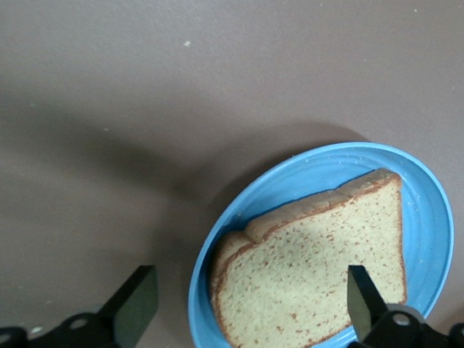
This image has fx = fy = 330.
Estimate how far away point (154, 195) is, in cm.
19.6
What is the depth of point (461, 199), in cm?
27.6
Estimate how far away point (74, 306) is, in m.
0.199
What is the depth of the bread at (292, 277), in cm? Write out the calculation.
Actual span ≈ 14.0 cm
Endpoints: (214, 307), (401, 236)
Span in pixels = √((401 − 214)² + (307 − 236)²) = 200 px
Depth = focal length × actual span / span in pixels = 330 × 14.0 / 200 = 23.1 cm
